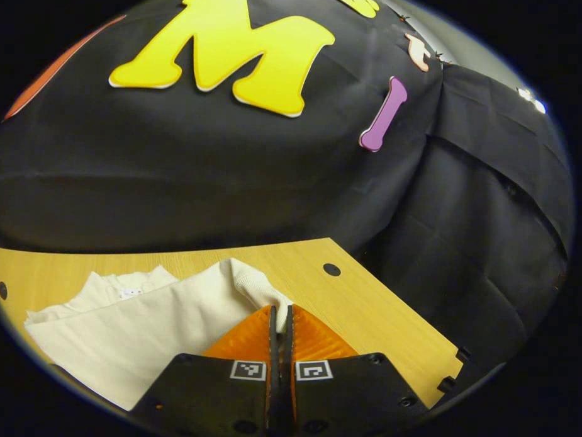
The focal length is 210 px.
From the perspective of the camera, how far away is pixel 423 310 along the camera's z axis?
818 mm

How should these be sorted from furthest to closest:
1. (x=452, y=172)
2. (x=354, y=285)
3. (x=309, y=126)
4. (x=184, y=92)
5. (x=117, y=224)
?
(x=452, y=172) > (x=354, y=285) > (x=309, y=126) > (x=117, y=224) > (x=184, y=92)

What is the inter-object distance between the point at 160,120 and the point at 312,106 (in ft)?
0.930

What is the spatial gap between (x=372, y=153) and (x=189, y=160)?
0.502m

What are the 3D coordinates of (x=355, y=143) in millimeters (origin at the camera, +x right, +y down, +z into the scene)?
(166, -220, 468)

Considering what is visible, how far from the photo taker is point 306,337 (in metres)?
0.090

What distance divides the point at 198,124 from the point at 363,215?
2.121ft

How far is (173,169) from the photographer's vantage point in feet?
0.891

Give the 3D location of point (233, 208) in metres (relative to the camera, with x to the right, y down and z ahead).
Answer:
(-0.118, -0.024, 0.398)

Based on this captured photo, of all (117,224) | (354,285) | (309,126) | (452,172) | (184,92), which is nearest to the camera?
(184,92)

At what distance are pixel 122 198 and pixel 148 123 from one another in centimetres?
14.2

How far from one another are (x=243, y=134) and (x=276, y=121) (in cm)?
7.0

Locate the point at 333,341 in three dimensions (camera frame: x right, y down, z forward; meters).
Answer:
(0.023, 0.073, 0.085)

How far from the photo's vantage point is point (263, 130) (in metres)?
0.326

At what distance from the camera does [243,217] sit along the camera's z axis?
425 millimetres

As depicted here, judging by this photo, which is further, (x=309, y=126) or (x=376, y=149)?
(x=376, y=149)

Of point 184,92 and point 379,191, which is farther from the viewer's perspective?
point 379,191

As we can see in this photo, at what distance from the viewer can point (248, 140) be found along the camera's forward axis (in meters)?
0.322

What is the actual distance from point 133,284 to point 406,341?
568 mm

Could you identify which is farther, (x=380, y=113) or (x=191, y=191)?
(x=380, y=113)

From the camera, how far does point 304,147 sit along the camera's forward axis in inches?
15.43

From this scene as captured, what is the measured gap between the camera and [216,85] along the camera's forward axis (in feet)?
0.732

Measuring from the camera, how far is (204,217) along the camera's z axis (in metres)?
0.371
